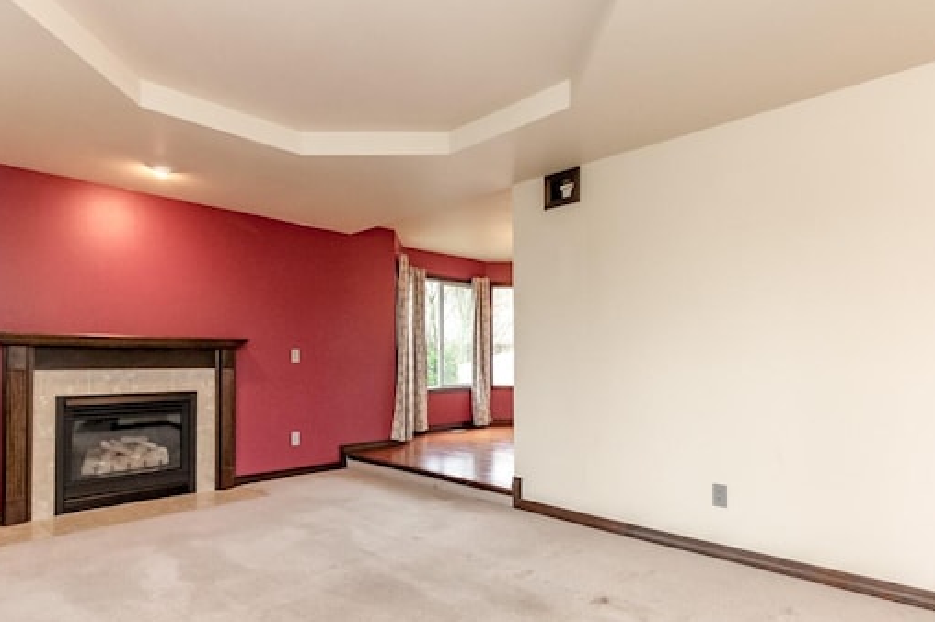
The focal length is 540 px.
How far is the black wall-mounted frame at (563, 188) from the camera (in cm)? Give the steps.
Edges: (579, 166), (545, 209)
Actual span: about 36.7 cm
Apparent span = sqrt((579 - 545)^2 + (209 - 166)^2) = 55 px
Depth = focal length * actual span / apparent span = 540 * 36.7 / 55 = 360.3 cm
